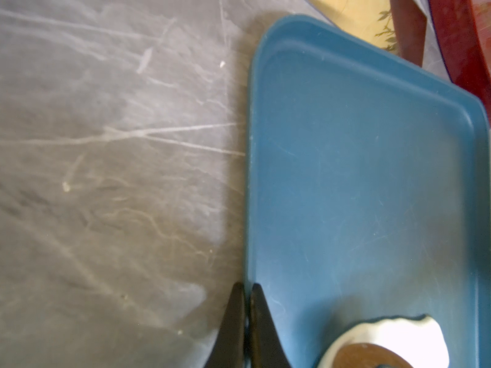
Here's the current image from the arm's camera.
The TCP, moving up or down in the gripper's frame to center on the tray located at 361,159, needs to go 4 cm up.
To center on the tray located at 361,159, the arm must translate right.
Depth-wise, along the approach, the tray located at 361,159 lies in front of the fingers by 6 cm.
